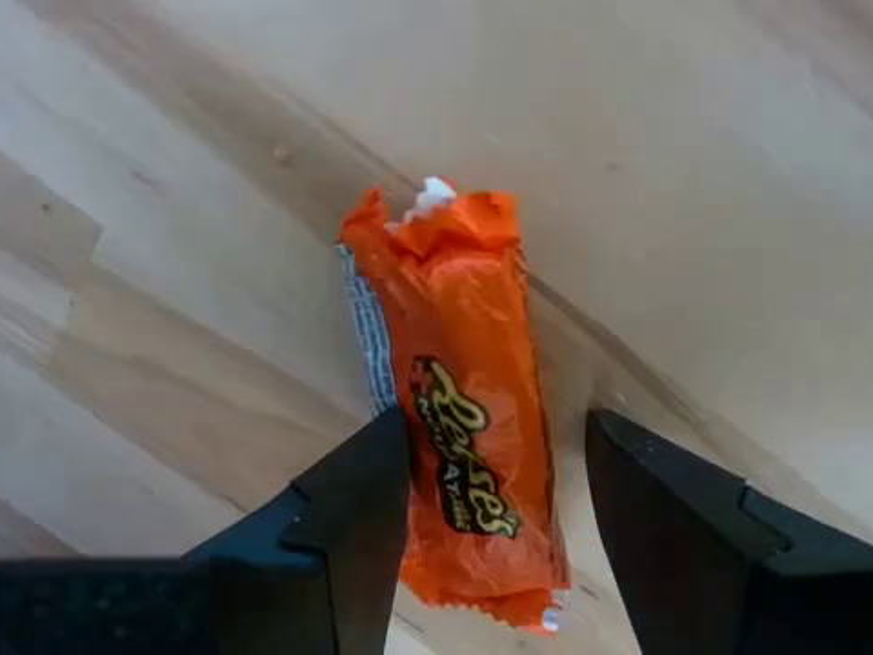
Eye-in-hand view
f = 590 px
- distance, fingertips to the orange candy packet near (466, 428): 0.8 inches
